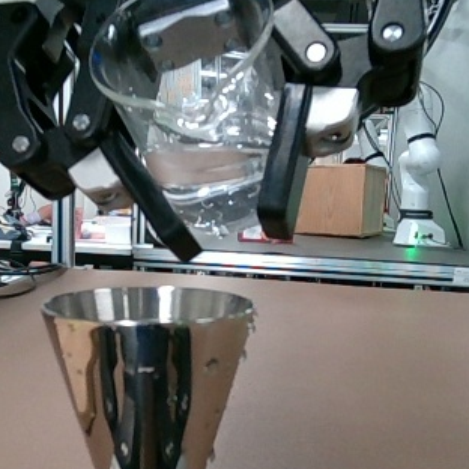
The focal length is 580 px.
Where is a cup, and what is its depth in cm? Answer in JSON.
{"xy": [184, 59], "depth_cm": 19.4}
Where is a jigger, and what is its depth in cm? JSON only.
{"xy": [148, 355], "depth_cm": 10.3}
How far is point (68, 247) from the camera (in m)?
1.27
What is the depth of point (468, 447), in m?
0.42
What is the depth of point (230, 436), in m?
0.43
